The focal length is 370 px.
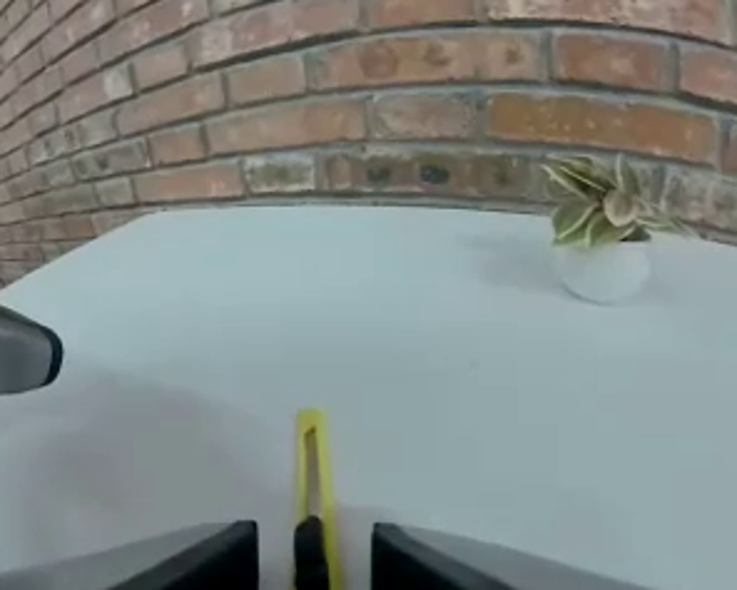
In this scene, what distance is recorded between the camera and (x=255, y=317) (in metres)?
0.245

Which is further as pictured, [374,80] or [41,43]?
[41,43]

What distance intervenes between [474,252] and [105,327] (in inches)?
11.82

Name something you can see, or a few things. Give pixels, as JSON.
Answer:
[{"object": "utility knife", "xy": [312, 506]}]

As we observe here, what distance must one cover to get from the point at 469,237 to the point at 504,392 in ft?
0.631

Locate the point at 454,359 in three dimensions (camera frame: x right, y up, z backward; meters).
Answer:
(0.045, -0.033, -0.194)

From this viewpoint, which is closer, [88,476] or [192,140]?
[88,476]

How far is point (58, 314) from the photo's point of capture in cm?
27.5

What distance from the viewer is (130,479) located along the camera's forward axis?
0.444 feet

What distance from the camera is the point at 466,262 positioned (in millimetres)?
293

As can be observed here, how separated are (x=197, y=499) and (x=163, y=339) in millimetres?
135

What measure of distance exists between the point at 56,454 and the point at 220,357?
0.108 meters

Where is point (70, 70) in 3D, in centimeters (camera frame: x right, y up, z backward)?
(-49.0, 40.6, -49.1)

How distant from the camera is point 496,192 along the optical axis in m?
0.393

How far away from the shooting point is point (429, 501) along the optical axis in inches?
4.94

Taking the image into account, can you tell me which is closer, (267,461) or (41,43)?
(267,461)

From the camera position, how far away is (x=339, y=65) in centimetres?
38.5

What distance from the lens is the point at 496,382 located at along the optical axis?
6.96 inches
